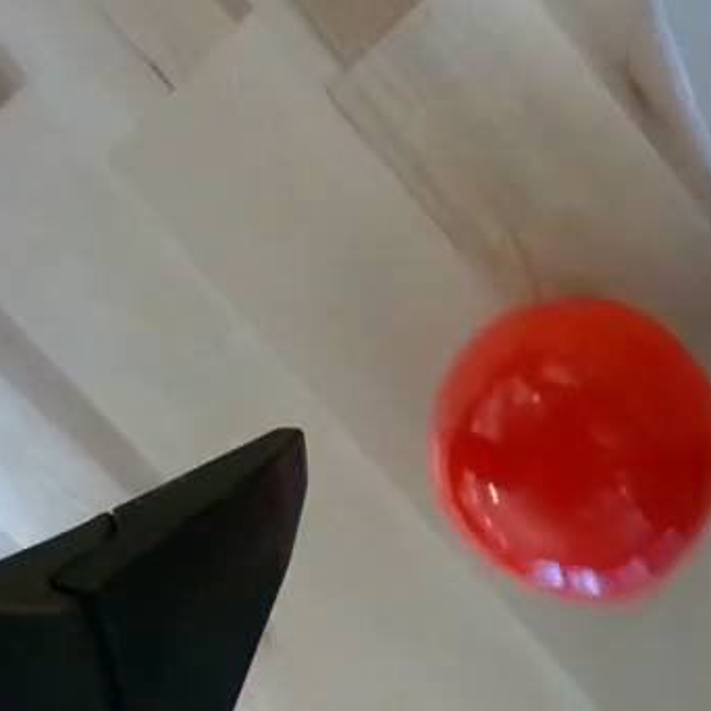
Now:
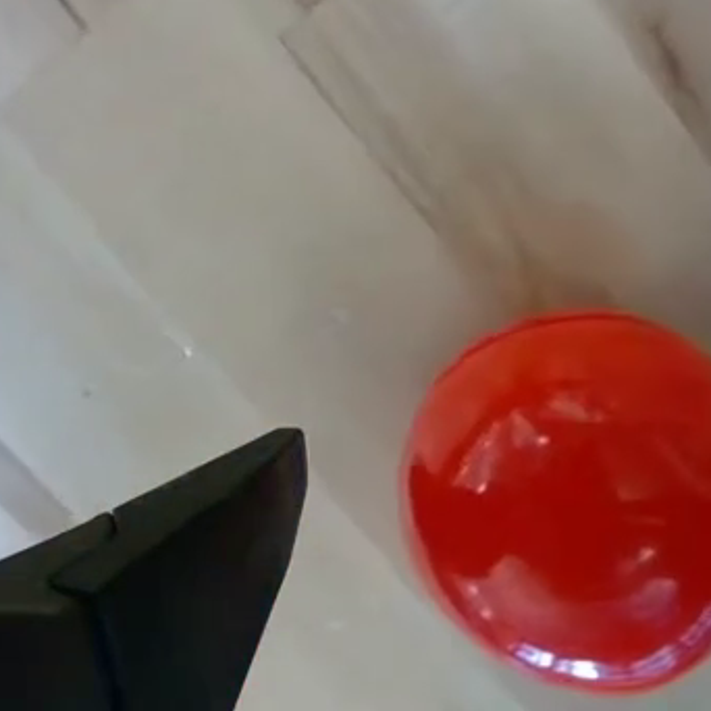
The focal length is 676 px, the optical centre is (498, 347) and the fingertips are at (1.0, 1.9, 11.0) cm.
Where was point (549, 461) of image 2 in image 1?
[544, 414]
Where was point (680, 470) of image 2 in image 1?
[646, 421]
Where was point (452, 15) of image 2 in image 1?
[460, 66]
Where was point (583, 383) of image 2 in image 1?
[568, 355]
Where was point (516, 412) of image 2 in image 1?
[516, 379]
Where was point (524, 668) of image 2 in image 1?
[527, 583]
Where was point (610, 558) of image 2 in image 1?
[588, 490]
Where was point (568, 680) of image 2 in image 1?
[562, 592]
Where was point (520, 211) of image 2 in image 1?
[518, 218]
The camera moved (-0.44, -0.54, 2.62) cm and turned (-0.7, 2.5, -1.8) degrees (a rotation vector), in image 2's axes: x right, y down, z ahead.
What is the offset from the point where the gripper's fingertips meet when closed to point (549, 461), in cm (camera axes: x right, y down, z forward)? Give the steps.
In image 1: (544, 414)
Lens distortion: small
Without the rotation = (544, 414) rotated by (0.7, -2.5, 1.8) degrees = (512, 406)
Parallax in y = 406 − 461 = -55 px
Pixels from centre = 406 − 347 = 59 px
Depth = (focal length × move down − pixels from centre × move ahead) ÷ parallax = (676 × (-0.54) − 59 × 2.62) ÷ (-55) = (-365.04 − 154.58) ÷ (-55) = -519.62 ÷ (-55) = 9.4 cm
Right of the camera = (x − centre x) × depth ÷ focal length = (549 − 498) × 9.4 ÷ 676 = 0.7 cm
Down from the camera = (y − centre y) × depth ÷ focal length = (461 − 347) × 9.4 ÷ 676 = 1.6 cm
Offset = (right, down, depth) − fingertips = (0.7, 1.6, 9.4) − (1.0, 1.9, 11.0) = (-0.3, -0.3, -1.6) cm
Would the fingertips close on that exact spot? yes
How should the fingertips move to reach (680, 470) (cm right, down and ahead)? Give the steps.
In image 1: (646, 421)
Lens distortion: small
Without the rotation = (646, 421) rotated by (0.7, -2.5, 1.8) degrees = (613, 416)
Parallax in x = 613 − 680 = -67 px
Pixels from centre = 613 − 498 = 115 px
Depth = (focal length × move right − pixels from centre × move ahead) ÷ parallax = (676 × (-0.44) − 115 × 2.62) ÷ (-67) = (-297.44 − 301.3) ÷ (-67) = -598.74 ÷ (-67) = 8.9 cm
Right of the camera = (x − centre x) × depth ÷ focal length = (680 − 498) × 8.9 ÷ 676 = 2.4 cm
Down from the camera = (y − centre y) × depth ÷ focal length = (470 − 347) × 8.9 ÷ 676 = 1.6 cm
Offset = (right, down, depth) − fingertips = (2.4, 1.6, 8.9) − (1.0, 1.9, 11.0) = (1.4, -0.3, -2.1) cm
Would the fingertips close on that exact spot? yes
